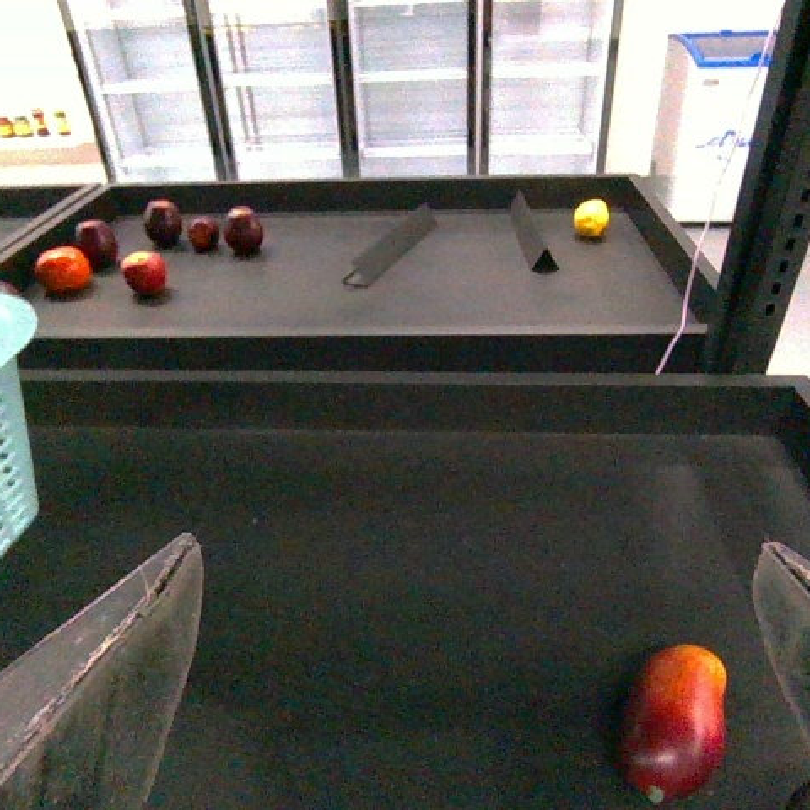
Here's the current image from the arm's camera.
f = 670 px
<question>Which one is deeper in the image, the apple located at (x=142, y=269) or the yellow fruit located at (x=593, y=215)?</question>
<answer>The yellow fruit.</answer>
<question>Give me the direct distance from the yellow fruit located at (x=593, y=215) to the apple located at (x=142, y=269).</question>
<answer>84 cm.</answer>
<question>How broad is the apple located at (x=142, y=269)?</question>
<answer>7 cm.</answer>
